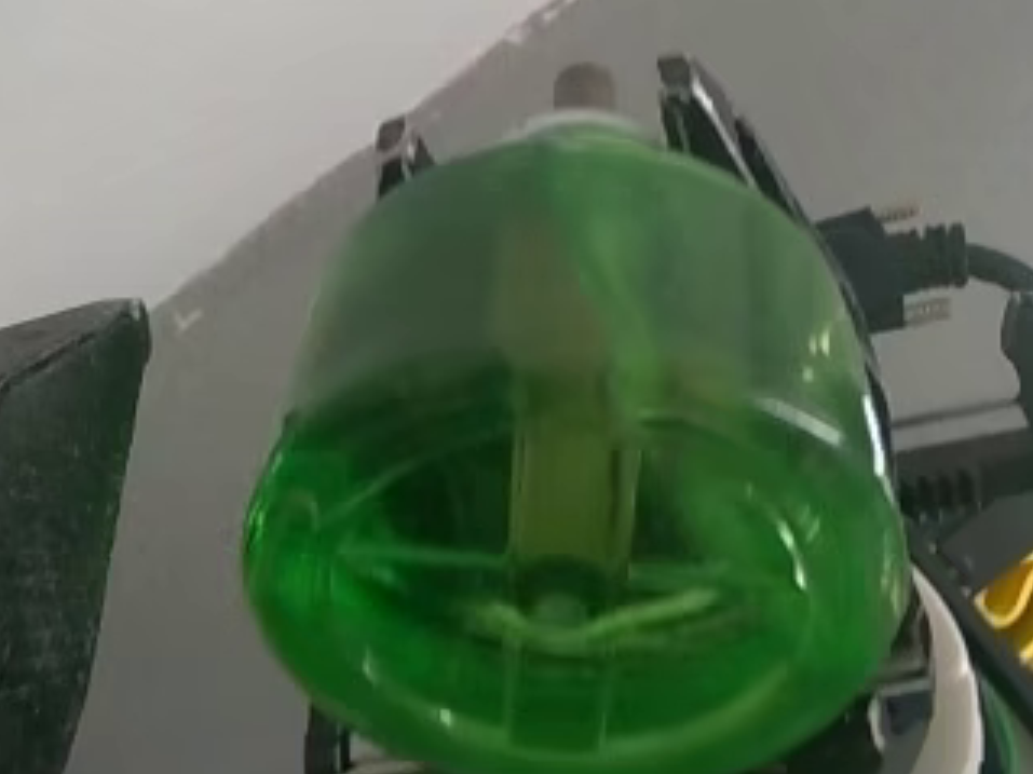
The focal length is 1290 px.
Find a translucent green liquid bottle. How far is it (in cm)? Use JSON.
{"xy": [574, 526], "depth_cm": 8.6}
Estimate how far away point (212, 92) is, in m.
0.483
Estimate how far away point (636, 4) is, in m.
0.718
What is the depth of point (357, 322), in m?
0.098
